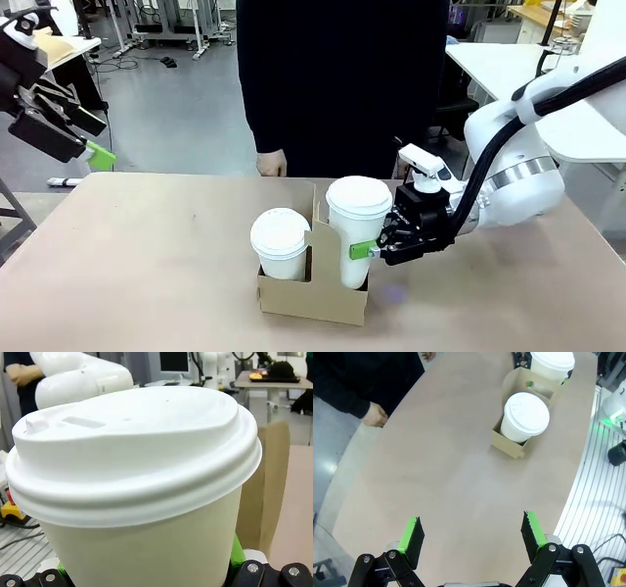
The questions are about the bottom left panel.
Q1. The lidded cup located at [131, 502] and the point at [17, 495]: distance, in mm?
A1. Estimated: 38 mm.

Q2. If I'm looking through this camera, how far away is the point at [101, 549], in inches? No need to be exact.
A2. The camera is 3 in from the point at [101, 549].

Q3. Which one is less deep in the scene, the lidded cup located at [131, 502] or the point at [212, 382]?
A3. The lidded cup located at [131, 502], by the look of it.

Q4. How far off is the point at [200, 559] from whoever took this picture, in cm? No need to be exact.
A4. I'd say 8 cm.

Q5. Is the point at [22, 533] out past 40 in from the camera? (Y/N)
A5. N.

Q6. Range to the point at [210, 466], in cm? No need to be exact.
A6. Depth: 7 cm.

